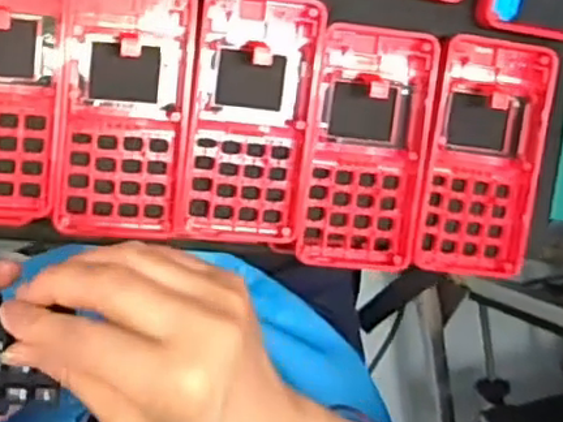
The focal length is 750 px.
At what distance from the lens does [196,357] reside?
0.940 feet

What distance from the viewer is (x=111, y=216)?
0.37 metres

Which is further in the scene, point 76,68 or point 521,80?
point 521,80

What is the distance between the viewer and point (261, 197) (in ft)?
1.29

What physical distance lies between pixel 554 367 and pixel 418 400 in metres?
0.29

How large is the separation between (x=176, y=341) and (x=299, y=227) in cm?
12.5

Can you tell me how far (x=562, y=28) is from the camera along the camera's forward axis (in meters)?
0.44

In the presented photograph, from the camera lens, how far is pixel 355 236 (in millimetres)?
413

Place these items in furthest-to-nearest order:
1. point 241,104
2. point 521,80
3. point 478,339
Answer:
point 478,339
point 521,80
point 241,104

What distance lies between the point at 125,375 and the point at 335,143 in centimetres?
17.5

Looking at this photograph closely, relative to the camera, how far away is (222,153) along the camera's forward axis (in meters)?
0.38

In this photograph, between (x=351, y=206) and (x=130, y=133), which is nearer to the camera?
(x=130, y=133)

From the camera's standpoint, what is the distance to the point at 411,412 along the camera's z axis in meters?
1.44

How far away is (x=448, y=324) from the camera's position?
1.26m

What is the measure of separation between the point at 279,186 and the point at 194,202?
0.04 meters

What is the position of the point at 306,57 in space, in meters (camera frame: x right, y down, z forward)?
(0.010, -0.079, 0.388)

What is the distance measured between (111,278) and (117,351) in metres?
0.03

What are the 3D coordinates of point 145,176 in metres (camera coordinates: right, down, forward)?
(-0.070, -0.018, 0.370)

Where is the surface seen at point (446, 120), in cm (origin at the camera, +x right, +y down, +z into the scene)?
(8.2, -4.9, 41.6)

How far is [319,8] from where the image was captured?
377mm

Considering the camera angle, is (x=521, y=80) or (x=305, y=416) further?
(x=521, y=80)

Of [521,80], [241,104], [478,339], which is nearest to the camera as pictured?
[241,104]

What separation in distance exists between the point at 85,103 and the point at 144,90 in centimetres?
3.1
